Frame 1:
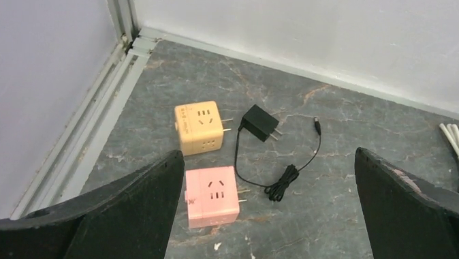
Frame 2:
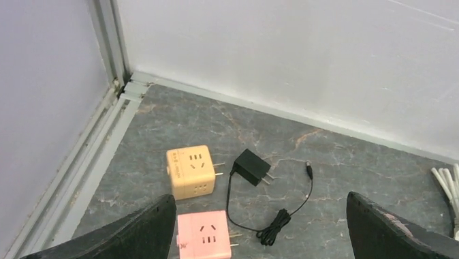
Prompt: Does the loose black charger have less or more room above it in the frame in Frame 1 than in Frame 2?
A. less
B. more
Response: A. less

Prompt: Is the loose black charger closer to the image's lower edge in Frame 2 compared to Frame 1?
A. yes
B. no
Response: A. yes

